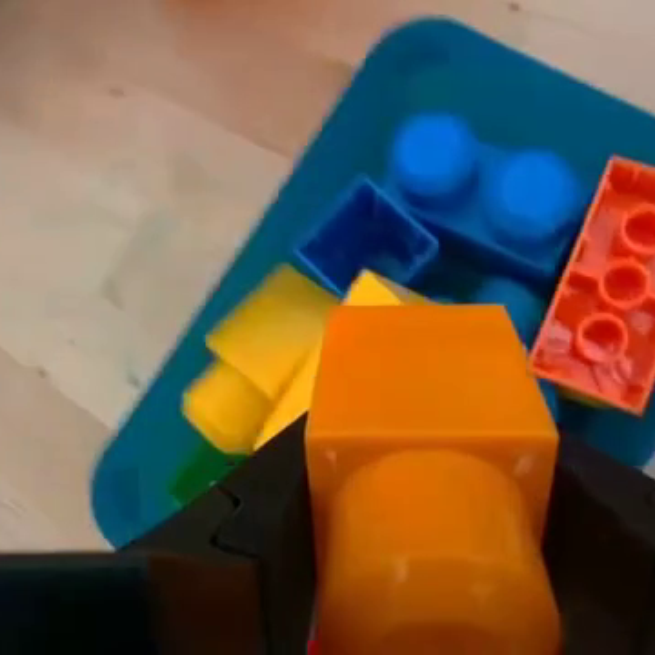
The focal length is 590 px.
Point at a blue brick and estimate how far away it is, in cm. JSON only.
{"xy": [370, 235], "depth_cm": 18.3}
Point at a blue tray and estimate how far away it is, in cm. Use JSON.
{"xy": [437, 70], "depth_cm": 17.9}
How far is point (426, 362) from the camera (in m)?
0.09
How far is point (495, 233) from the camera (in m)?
0.17
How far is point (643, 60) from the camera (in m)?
0.22
